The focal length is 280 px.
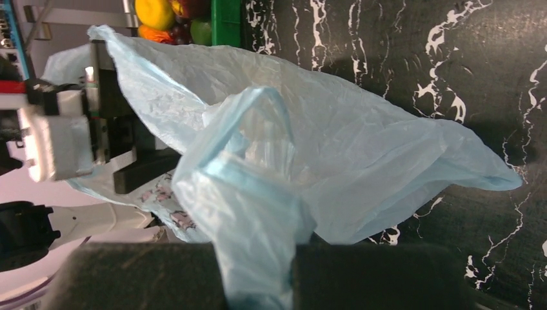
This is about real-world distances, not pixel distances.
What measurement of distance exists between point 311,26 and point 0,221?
0.54 meters

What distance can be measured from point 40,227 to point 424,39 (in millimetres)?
610

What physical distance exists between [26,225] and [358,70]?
550mm

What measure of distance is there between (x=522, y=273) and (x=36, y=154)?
1.382 ft

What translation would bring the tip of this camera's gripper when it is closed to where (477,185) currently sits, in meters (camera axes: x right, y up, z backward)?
(0.201, -0.008, -0.122)

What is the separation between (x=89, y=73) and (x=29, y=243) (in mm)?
381

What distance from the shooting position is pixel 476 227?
293mm

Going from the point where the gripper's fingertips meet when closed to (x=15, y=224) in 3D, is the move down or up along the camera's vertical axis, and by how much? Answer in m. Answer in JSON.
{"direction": "down", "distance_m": 0.084}

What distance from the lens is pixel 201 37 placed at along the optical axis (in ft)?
1.56

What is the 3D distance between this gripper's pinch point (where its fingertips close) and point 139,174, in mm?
147

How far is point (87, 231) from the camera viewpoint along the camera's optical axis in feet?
1.67

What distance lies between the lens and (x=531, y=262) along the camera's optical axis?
0.27 meters

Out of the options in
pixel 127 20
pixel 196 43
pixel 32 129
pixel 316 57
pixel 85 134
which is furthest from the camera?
pixel 127 20

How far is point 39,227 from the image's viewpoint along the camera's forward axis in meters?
0.45

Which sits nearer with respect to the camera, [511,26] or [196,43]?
[511,26]

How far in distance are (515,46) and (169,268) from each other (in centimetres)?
32.5

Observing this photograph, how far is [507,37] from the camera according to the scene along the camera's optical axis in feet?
0.80

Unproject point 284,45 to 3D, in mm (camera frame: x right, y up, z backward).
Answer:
(17, 172, -427)

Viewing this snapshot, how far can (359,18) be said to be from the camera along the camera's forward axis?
33.4cm

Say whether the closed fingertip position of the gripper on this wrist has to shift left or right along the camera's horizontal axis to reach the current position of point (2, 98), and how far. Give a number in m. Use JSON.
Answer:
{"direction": "left", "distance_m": 0.196}

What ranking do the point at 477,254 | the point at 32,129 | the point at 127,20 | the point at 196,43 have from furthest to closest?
the point at 127,20, the point at 196,43, the point at 477,254, the point at 32,129

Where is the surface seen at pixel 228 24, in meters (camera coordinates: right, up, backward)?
(-0.075, 0.221, -0.461)

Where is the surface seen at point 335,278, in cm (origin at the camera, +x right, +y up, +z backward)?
(0.7, -1.4, -3.2)

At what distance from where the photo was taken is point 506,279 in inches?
11.19

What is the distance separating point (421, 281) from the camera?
0.03 meters

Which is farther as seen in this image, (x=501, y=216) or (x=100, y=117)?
(x=501, y=216)

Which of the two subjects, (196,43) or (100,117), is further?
(196,43)
